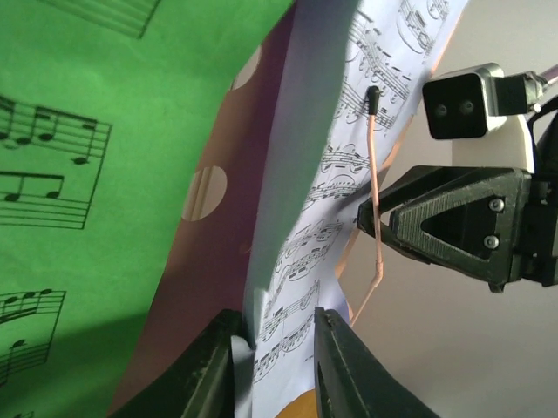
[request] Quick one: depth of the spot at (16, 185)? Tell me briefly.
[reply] About 0.061 meters from the camera.
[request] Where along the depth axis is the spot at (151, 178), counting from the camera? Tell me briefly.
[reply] 0.078 meters.
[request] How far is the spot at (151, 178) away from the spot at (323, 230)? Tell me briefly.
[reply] Close to 0.127 meters.
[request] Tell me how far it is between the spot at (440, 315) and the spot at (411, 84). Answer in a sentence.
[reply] The distance is about 0.618 meters.
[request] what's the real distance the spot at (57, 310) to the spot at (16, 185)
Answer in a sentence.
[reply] That's roughly 0.033 meters.
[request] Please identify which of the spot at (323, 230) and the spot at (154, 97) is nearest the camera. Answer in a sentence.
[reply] The spot at (154, 97) is closest.
